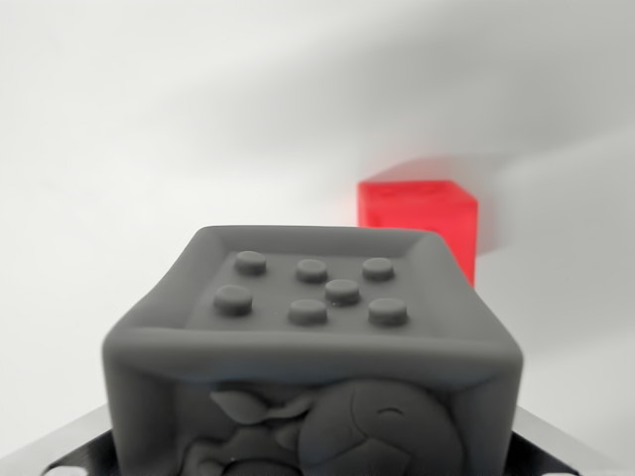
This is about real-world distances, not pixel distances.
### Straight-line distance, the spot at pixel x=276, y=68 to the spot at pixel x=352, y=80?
Roughly 0.041m.

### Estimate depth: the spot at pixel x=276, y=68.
Roughly 0.268m.

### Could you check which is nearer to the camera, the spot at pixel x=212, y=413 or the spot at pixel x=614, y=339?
The spot at pixel x=212, y=413.

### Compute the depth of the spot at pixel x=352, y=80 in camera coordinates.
Roughly 0.269m.

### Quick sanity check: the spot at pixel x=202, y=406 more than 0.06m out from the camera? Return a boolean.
True

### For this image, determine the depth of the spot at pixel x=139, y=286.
Roughly 0.306m.

